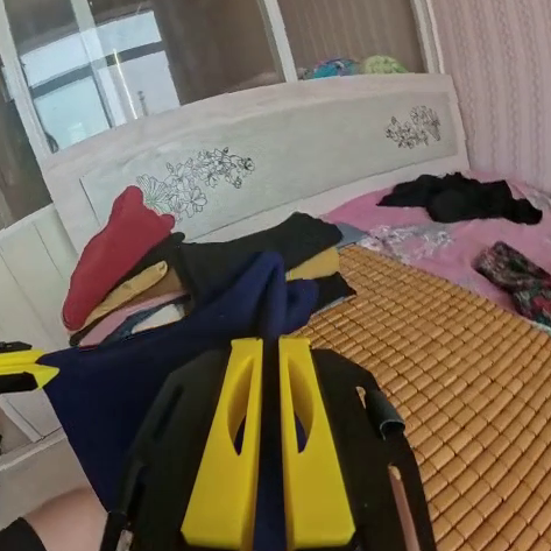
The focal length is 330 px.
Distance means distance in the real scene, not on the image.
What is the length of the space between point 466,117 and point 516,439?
1678 mm

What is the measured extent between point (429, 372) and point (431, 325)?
0.436 ft

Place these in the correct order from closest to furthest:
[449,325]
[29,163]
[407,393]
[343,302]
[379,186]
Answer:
[407,393]
[449,325]
[343,302]
[29,163]
[379,186]

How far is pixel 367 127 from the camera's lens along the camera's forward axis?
4.128 feet

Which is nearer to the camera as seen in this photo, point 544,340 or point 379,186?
point 544,340

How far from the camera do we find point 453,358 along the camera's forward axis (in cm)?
52.5

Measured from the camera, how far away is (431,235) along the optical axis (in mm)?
981

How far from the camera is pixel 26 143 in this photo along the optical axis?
877 millimetres

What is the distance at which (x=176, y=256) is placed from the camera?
712 millimetres

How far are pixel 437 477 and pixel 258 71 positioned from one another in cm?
135.0

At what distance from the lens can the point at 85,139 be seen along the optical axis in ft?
2.846

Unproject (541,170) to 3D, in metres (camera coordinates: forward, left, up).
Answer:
(1.235, -1.245, 0.560)

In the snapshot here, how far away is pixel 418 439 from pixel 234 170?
3.129 ft

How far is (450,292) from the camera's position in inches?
27.41

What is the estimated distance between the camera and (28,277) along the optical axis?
0.996 meters

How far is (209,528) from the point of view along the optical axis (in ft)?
0.165

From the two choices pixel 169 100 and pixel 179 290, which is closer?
pixel 179 290

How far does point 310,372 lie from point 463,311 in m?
0.664

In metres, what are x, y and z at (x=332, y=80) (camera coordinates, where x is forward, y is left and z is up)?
(1.156, -0.215, 0.755)

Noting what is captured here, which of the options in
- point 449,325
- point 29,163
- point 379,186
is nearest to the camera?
point 449,325

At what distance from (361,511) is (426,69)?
1.951 m

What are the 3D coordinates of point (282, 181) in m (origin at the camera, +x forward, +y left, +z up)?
(1.159, -0.024, 0.338)
